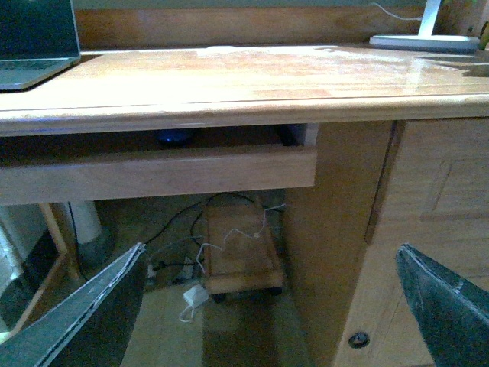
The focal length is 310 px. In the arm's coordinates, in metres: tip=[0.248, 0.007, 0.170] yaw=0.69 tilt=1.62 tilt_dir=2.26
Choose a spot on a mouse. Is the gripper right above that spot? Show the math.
Mouse: pixel (175, 138)
Spot straight below the gripper: (268, 304)
Offset right in the picture ≈ -0.091 m
Offset up in the picture ≈ 0.258 m
Picture right, in the arm's axes = (cos(yaw), sin(yaw)) = (cos(0.69), sin(0.69)) = (0.771, 0.637)
Picture up, in the arm's axes = (-sin(yaw), cos(yaw)) = (-0.637, 0.771)
Move = offset right * picture right + offset up * picture up = -0.091 * (0.771, 0.637) + 0.258 * (-0.637, 0.771) = (-0.235, 0.141) m
Target = tip + move = (0.248, 0.007) + (-0.235, 0.141) = (0.013, 0.148) m
Length of the move = sqrt((-0.235)^2 + 0.141^2) = 0.274 m
Lined up (within 0.02 m)? 0.274 >= 0.02, so no
